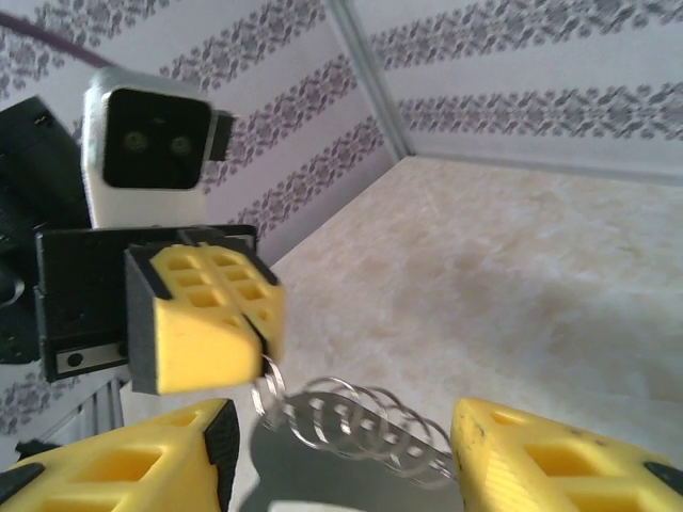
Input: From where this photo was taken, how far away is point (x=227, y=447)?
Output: About 8.8 centimetres.
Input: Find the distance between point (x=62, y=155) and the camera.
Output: About 22.1 centimetres.
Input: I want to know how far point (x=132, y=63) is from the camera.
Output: About 64.0 centimetres.
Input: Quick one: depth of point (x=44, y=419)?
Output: About 71.1 centimetres.
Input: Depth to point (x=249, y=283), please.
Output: About 16.3 centimetres.
